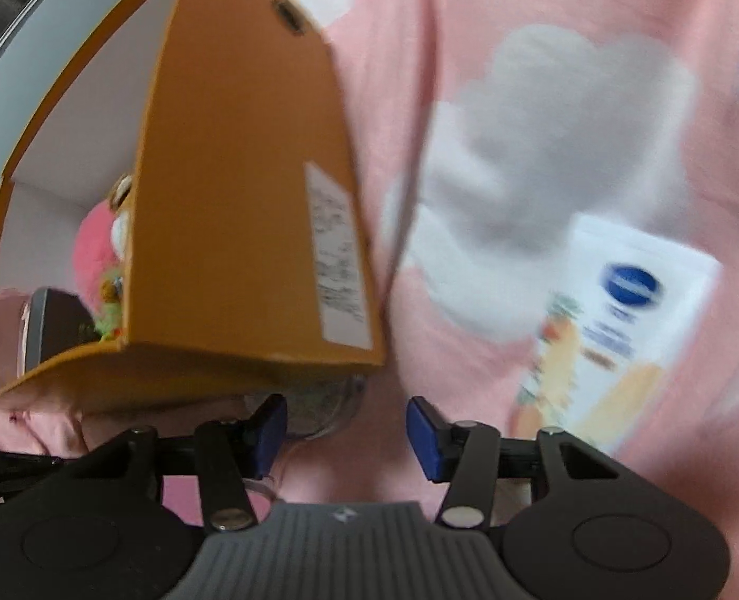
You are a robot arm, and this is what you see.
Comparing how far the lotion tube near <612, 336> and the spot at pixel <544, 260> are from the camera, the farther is the spot at pixel <544, 260>.
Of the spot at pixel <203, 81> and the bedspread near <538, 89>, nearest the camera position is the spot at pixel <203, 81>.
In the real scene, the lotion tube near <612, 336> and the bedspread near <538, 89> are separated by 3.5 in, point to point.
